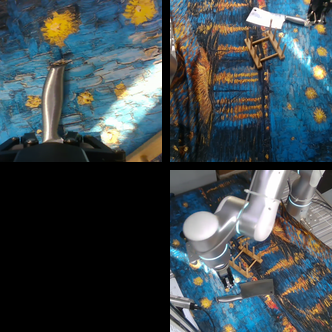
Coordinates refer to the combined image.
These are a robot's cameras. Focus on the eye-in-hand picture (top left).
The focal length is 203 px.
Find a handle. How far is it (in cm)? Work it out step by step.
Position in the image: (53, 99)
Edge pixels: (42, 103), (62, 104)
Size in pixels = √((62 − 42)² + (104 − 103)²) = 20 px
Real size ≈ 3.0 cm
Depth = focal length × real size / size in pixels = 203 × 3.0 / 20 = 30.4 cm
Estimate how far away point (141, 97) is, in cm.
30.9
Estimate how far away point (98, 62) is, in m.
0.31
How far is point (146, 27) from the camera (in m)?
0.30
